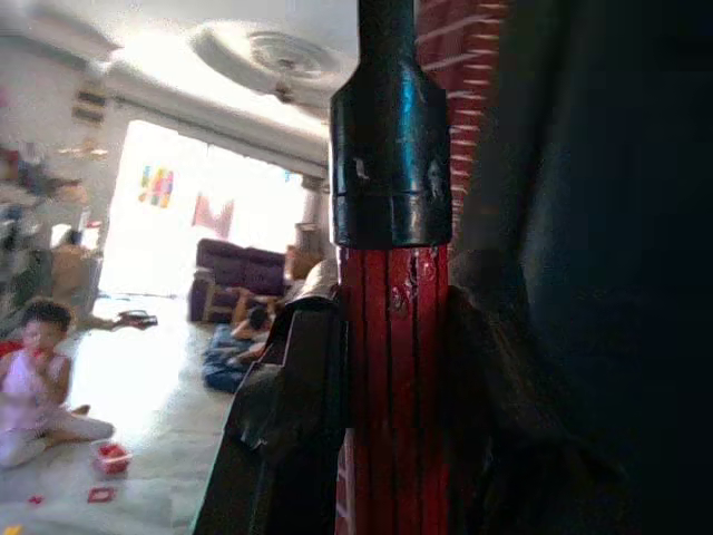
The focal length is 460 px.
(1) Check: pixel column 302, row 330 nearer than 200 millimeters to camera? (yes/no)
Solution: yes
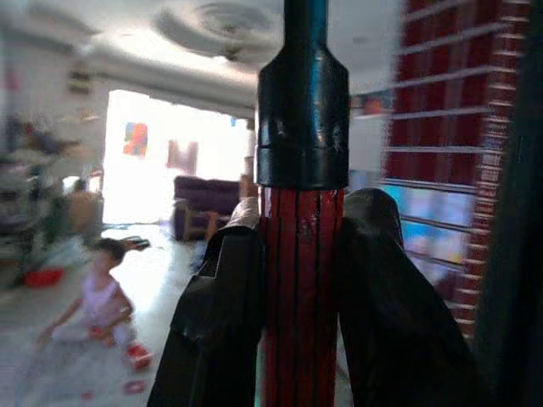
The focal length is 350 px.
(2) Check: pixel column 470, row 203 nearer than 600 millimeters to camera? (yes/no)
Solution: yes
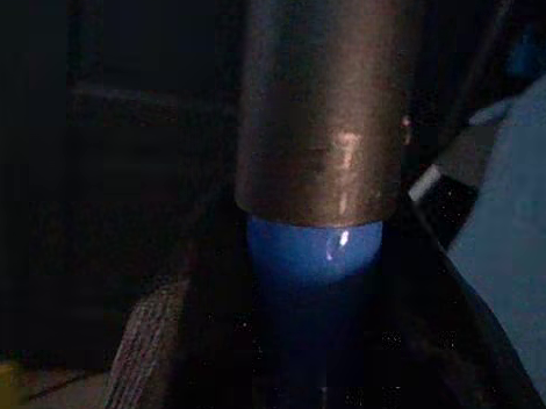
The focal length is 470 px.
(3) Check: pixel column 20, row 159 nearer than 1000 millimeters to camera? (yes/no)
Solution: yes
